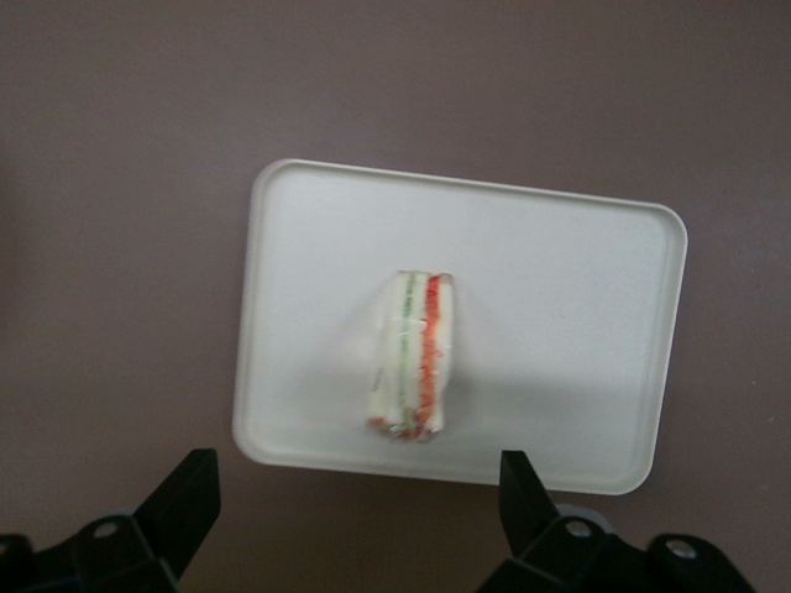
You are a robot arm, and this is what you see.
aim check on the sandwich, tolerance 0.6 inches
(yes/no)
no
Are the gripper fingertips closer than 20 inches to the tray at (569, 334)? (yes/no)
yes
How far should the end effector advance along its axis to be level with the sandwich?
7.6 inches
